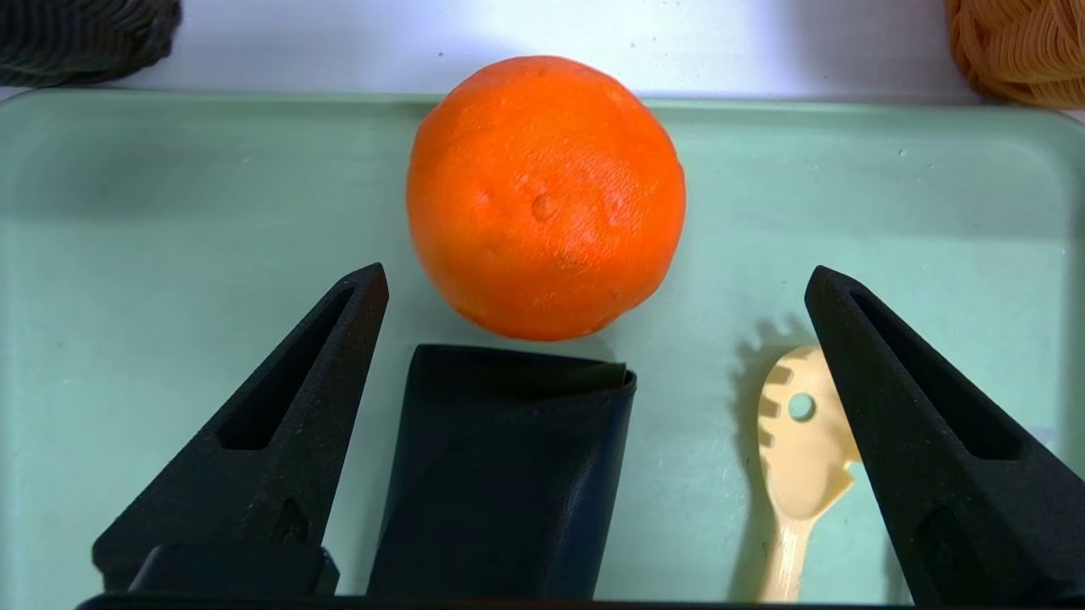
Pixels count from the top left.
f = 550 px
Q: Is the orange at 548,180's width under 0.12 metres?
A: yes
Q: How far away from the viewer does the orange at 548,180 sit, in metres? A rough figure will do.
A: Maybe 0.11 metres.
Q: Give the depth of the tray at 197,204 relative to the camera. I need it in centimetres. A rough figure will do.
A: Depth: 19 centimetres.
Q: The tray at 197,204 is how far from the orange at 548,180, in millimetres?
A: It's about 144 millimetres.
